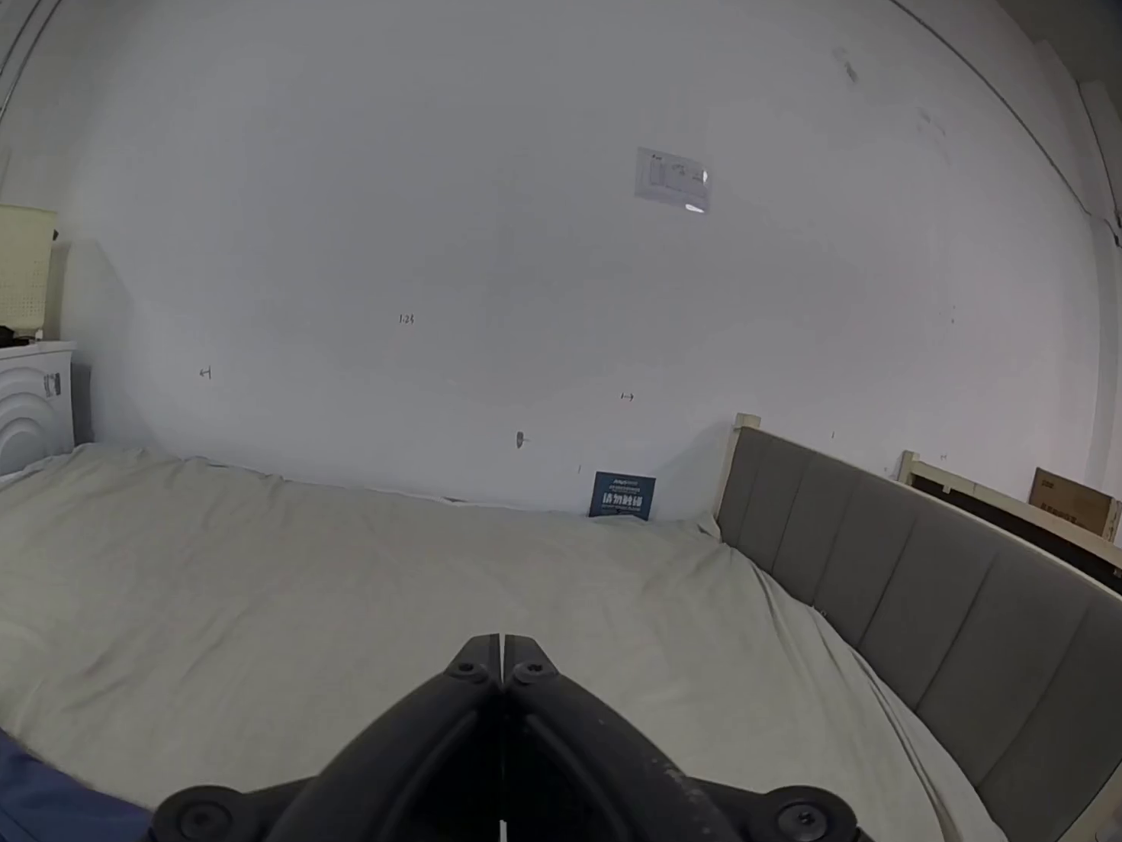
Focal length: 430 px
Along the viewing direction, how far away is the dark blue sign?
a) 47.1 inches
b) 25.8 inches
a
